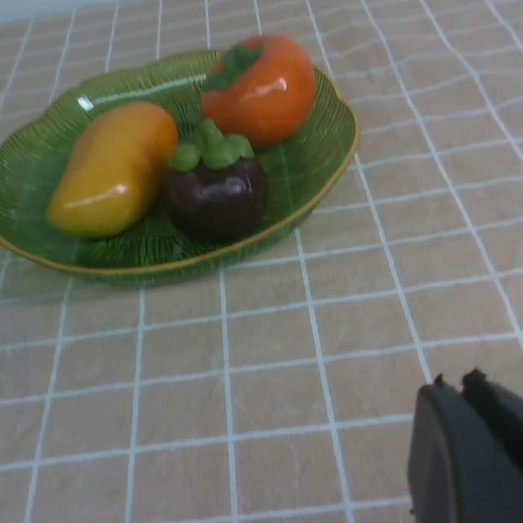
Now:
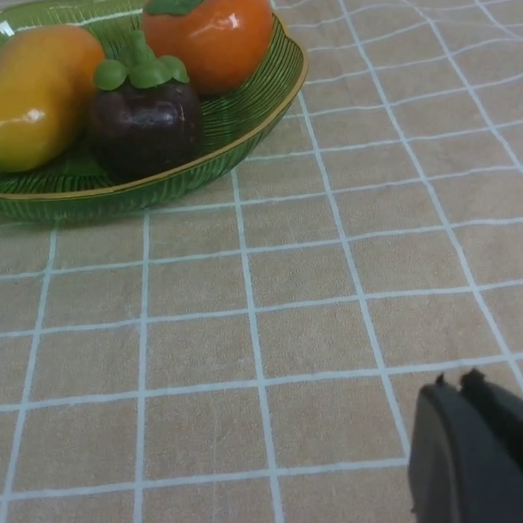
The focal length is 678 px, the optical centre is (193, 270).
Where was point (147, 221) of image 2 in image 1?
[223, 277]
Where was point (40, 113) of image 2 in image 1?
[124, 187]
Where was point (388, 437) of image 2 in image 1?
hidden
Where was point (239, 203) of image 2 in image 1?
[303, 257]
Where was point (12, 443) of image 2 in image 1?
[126, 484]
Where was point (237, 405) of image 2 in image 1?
[314, 447]
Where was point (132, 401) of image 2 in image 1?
[223, 444]
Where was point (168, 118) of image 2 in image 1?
[238, 191]
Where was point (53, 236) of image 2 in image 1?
[142, 294]
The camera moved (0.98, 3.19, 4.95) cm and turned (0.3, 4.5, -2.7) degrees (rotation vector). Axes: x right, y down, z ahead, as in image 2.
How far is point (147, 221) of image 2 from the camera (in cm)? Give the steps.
In image 1: (223, 277)
Lens distortion: small
Without the rotation = (223, 277) rotated by (-0.3, -4.5, 2.7) degrees = (169, 281)
Disparity in y = 281 − 221 = 60 px
Pixels from centre = 281 − 270 = 11 px
Depth = (focal length × move down − pixels from centre × move ahead) ÷ disparity = (678 × 3.19 − 11 × 4.95) ÷ 60 = (2162.82 − 54.45) ÷ 60 = 2108.37 ÷ 60 = 35.1 cm
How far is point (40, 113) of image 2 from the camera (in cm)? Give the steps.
In image 1: (124, 187)
Lens distortion: small
Without the rotation = (124, 187) rotated by (-0.3, -4.5, 2.7) degrees = (74, 185)
Disparity in y = 185 − 113 = 72 px
Pixels from centre = 185 − 270 = -85 px
Depth = (focal length × move down − pixels from centre × move ahead) ÷ disparity = (678 × 3.19 − (-85) × 4.95) ÷ 72 = (2162.82 − (-420.75)) ÷ 72 = 2583.57 ÷ 72 = 35.9 cm
